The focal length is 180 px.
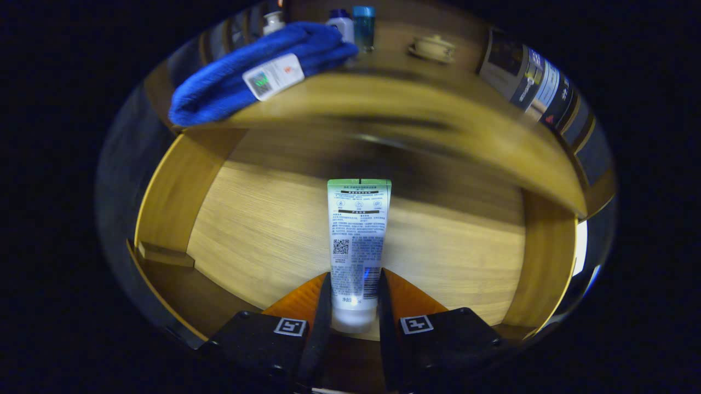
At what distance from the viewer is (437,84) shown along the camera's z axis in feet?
0.485

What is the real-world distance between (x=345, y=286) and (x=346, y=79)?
0.216 metres

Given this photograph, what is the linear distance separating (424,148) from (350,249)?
8.9 cm

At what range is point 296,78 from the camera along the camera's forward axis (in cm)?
11.8

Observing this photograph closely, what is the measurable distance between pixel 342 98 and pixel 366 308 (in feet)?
0.622

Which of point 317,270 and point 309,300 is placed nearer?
point 309,300

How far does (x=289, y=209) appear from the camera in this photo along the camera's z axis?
18.6cm

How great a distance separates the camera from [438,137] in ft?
0.352

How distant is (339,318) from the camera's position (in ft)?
0.354

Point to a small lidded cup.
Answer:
[434,48]

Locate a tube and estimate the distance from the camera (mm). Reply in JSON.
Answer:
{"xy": [359, 241], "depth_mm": 109}

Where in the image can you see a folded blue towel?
(257, 71)

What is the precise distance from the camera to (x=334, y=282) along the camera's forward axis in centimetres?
11.5

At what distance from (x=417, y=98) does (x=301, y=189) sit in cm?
16.1

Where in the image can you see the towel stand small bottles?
[354, 24]

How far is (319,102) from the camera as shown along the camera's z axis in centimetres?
12.1

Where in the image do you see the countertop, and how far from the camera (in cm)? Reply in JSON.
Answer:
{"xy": [415, 114], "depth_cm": 11.7}

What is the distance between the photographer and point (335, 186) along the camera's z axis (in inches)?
4.05

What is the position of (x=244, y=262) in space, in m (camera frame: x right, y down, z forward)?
(-0.124, 0.075, 0.163)

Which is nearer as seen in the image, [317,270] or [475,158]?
[475,158]

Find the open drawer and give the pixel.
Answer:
(262, 230)

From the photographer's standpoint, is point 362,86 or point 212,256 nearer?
point 362,86

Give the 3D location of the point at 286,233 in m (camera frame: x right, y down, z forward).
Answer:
(-0.072, 0.036, 0.177)
